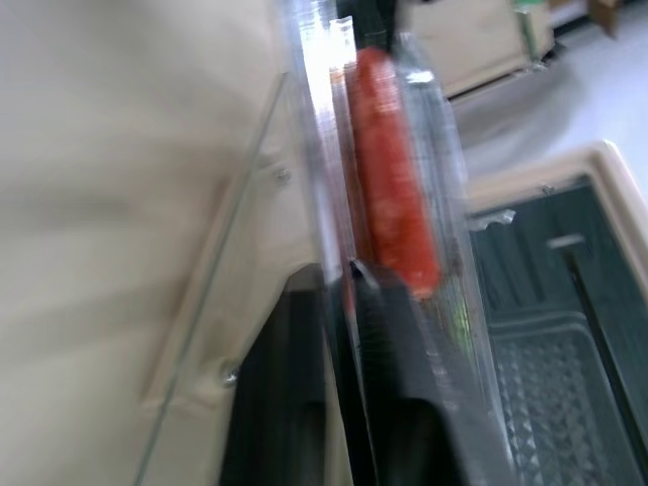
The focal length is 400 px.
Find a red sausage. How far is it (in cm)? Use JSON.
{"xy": [397, 222], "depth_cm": 10.7}
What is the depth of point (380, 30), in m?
0.143
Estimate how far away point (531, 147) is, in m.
0.841
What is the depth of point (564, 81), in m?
0.819
